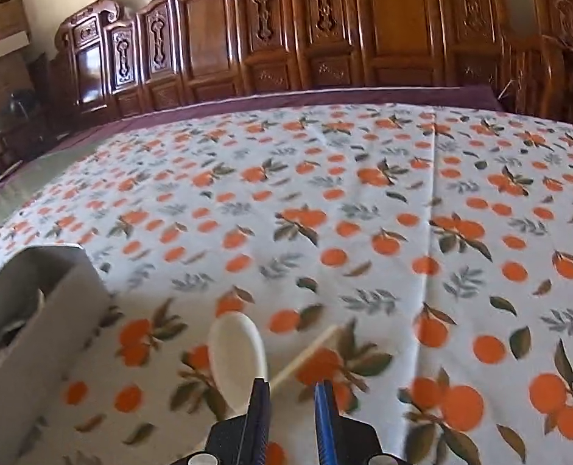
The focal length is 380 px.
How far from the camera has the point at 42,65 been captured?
1696 mm

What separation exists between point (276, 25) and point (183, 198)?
3.483 ft

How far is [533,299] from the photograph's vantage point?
0.705ft

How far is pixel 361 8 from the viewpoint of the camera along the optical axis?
1081 millimetres

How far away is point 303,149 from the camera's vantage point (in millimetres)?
478

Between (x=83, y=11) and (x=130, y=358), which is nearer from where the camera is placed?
(x=130, y=358)

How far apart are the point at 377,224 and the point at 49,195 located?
23.45 inches

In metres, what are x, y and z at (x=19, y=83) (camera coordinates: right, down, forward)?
(-1.462, -0.914, 1.585)

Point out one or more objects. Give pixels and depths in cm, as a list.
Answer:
- loose spoon (237, 358): 20.8 cm

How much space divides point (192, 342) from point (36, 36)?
92.56 inches

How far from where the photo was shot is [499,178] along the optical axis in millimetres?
352

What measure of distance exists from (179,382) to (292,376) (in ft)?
0.238

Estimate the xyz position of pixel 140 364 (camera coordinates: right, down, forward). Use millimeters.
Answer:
(-101, 87, 231)

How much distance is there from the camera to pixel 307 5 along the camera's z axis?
1.142 metres

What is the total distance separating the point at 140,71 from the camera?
1.486 meters

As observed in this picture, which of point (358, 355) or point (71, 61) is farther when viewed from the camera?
point (71, 61)

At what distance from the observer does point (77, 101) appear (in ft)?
5.578

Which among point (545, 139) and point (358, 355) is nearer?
point (358, 355)
